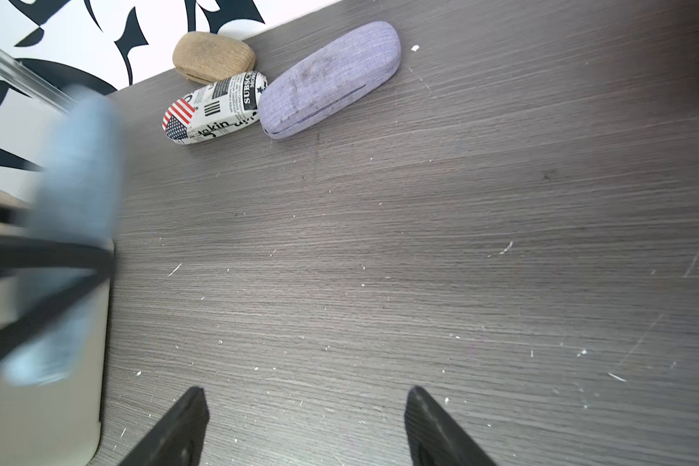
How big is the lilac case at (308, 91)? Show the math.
Real size ≈ 16.0 cm
Opposite edges: (260, 121), (398, 38)
Size in the image = √((398 - 260)² + (121 - 38)²) = 161 px
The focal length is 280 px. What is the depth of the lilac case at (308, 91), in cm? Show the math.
Distance from the camera = focal length × real size / size in the image = 280 × 16.0 / 161 = 27.8 cm
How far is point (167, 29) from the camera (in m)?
0.465
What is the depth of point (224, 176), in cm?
36.0
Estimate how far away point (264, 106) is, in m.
0.317
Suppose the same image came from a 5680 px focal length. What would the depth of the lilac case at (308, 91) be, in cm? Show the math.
Distance from the camera = focal length × real size / size in the image = 5680 × 16.0 / 161 = 564.5 cm
